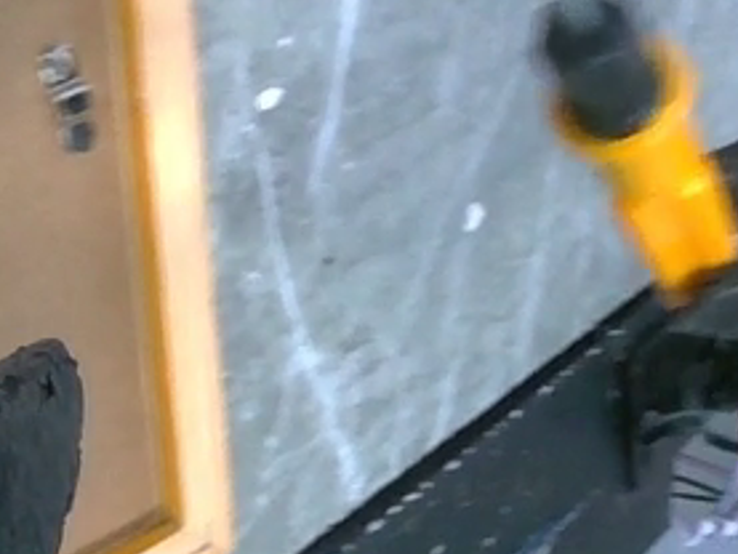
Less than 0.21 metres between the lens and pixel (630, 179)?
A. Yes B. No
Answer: A
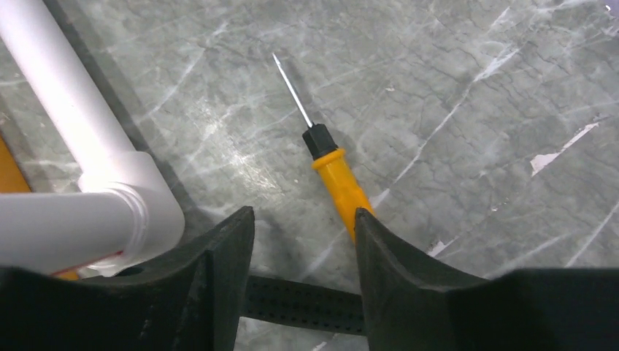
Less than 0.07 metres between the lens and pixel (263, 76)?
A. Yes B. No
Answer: B
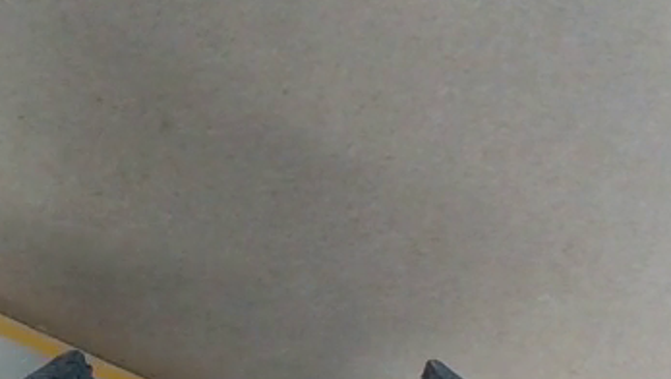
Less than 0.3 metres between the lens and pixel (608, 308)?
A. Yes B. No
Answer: A
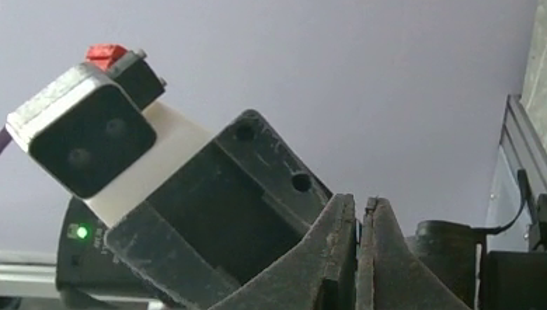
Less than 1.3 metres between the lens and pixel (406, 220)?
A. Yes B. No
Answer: A
